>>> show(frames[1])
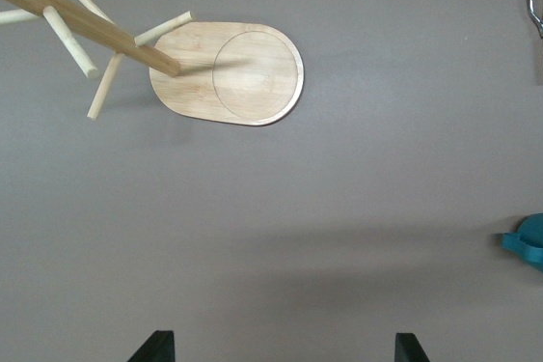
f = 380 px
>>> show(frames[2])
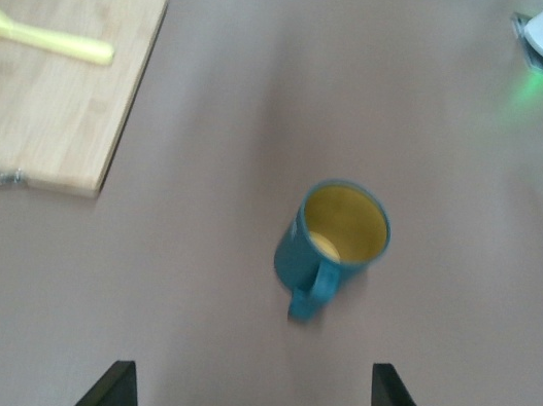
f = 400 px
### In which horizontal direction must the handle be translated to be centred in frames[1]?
left

